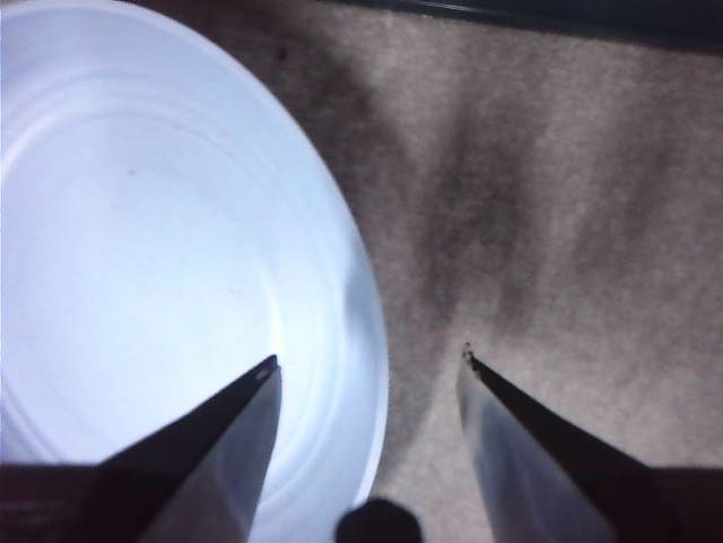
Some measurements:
Depth to point 578,18, please. Tell me briefly.
=> Maybe 4.9 inches.
which is deeper point 95,72 or point 240,421
Tell me briefly.
=> It would be point 95,72.
How far is point 95,72 away from point 324,276? Tell me briefly.
=> Approximately 3.9 inches.
How far are point 107,381 and point 240,421 from each other? Tell me briefly.
=> I get 4.9 inches.
closer one? point 600,364 / point 208,212
Tell me briefly.
=> The nearer one is point 600,364.
